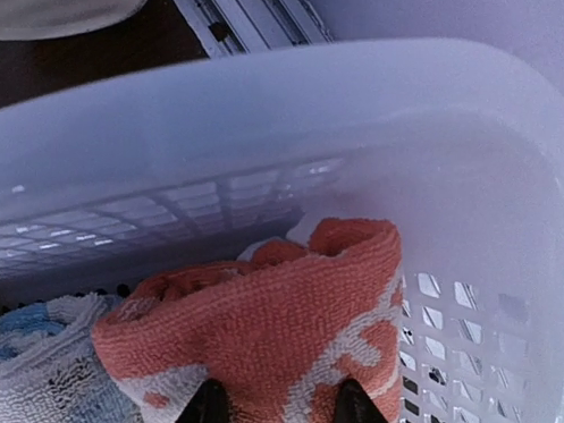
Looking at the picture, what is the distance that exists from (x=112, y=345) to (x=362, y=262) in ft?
0.21

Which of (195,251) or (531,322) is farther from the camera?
(195,251)

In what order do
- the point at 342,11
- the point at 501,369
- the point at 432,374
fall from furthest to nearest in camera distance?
the point at 342,11 > the point at 432,374 > the point at 501,369

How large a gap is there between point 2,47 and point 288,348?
168 millimetres

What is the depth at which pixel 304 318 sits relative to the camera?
0.283 ft

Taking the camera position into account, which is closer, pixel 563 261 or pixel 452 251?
pixel 563 261

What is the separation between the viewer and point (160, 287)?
110 millimetres

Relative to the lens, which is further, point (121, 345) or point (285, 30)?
point (285, 30)

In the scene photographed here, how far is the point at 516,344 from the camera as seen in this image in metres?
0.07

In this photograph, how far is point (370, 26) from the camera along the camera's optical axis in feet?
0.50

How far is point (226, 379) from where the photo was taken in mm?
84

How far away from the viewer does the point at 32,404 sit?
75 mm

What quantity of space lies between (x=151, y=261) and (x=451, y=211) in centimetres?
10.3

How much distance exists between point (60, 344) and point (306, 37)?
0.17 m

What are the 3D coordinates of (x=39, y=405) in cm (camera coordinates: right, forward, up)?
(-6.1, 7.6, -5.0)

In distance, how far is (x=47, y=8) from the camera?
0.10 m

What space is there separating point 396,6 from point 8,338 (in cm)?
18.0

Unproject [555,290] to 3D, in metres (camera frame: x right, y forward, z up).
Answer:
(0.054, 0.062, -0.016)

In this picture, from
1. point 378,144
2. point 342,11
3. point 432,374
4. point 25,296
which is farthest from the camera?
point 342,11

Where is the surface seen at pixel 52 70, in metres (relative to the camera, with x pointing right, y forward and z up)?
(-0.098, 0.136, 0.059)

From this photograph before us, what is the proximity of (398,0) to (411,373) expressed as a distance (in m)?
0.13

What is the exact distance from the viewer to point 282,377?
0.09 metres

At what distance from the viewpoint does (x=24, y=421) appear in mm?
74
